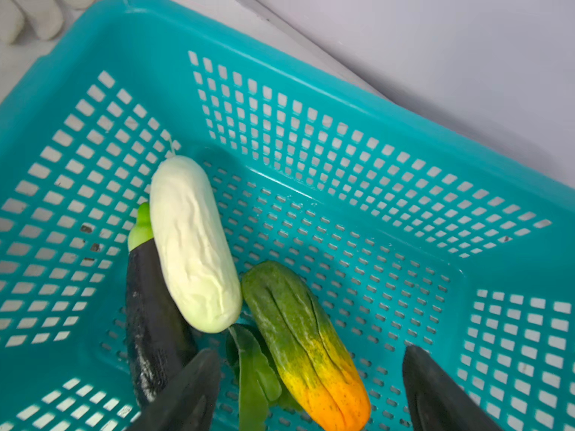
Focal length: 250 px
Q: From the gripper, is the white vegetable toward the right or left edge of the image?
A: Left
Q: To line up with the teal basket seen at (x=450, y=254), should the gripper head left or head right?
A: Right
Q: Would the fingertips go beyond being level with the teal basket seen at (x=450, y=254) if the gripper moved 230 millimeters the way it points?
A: Yep
